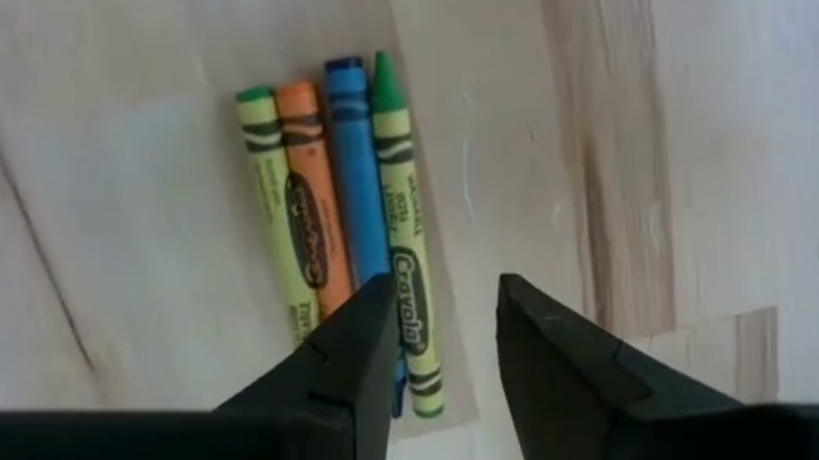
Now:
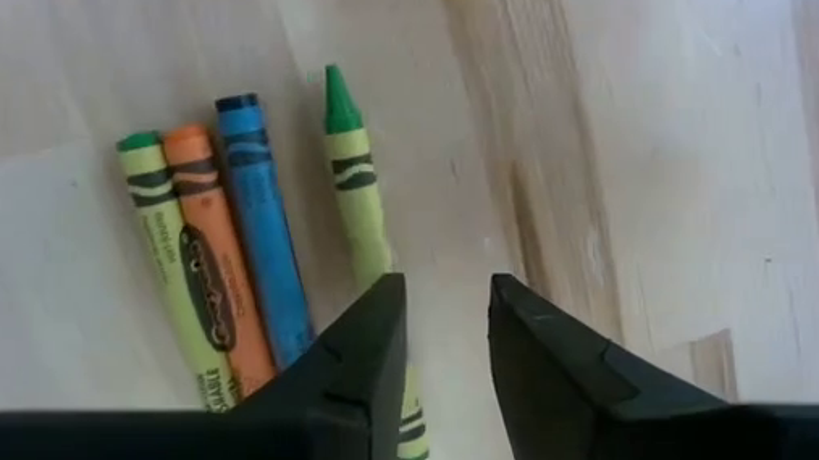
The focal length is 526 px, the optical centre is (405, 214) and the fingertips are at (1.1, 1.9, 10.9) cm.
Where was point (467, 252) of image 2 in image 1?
[538, 214]
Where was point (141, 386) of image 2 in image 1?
[238, 315]
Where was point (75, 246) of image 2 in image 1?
[190, 185]
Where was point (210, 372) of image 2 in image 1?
[303, 305]
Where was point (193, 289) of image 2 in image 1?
[293, 231]
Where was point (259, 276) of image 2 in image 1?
[349, 223]
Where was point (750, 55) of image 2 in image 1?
out of view
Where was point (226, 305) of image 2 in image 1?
[322, 247]
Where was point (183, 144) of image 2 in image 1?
[293, 98]
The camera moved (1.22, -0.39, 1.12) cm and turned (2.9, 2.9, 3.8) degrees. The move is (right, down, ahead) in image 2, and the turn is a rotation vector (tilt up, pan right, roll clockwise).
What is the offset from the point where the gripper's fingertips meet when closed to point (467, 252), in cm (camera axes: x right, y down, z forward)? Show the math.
Same point in image 1: (538, 214)
Lens distortion: small
Without the rotation = (538, 214) rotated by (-2.9, -2.9, -3.8) degrees = (511, 233)
Shift in x = 511 - 467 = 44 px
Pixels from centre = 511 - 405 = 106 px
Depth = (focal length * move right - pixels from centre * move ahead) / shift = (526 * 1.22 - 106 * 1.12) / 44 = (641.72 - 118.72) / 44 = 523 / 44 = 11.9 cm
Right of the camera = (x - centre x) * depth / focal length = (467 - 405) * 11.9 / 526 = 1.4 cm
Down from the camera = (y - centre y) * depth / focal length = (252 - 214) * 11.9 / 526 = 0.9 cm
From the fingertips = (right, down, depth) - fingertips = (1.4, 0.9, 11.9) - (1.1, 1.9, 10.9) = (0.3, -1.0, 1.0) cm
Between the fingers? maybe
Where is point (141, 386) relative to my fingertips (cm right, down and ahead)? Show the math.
Same point in image 1: (238, 315)
Lens distortion: small
Without the rotation = (238, 315) rotated by (-2.9, -2.9, -3.8) degrees = (214, 357)
Shift in x = 214 - 141 = 73 px
Pixels from centre = 214 - 405 = -191 px
Depth = (focal length * move right - pixels from centre * move ahead) / shift = (526 * 1.22 - (-191) * 1.12) / 73 = (641.72 - (-213.92)) / 73 = 855.64 / 73 = 11.7 cm
Right of the camera = (x - centre x) * depth / focal length = (141 - 405) * 11.7 / 526 = -5.9 cm
Down from the camera = (y - centre y) * depth / focal length = (386 - 214) * 11.7 / 526 = 3.8 cm
From the fingertips = (right, down, depth) - fingertips = (-5.9, 3.8, 11.7) - (1.1, 1.9, 10.9) = (-7.0, 1.9, 0.8) cm
Between the fingers? no
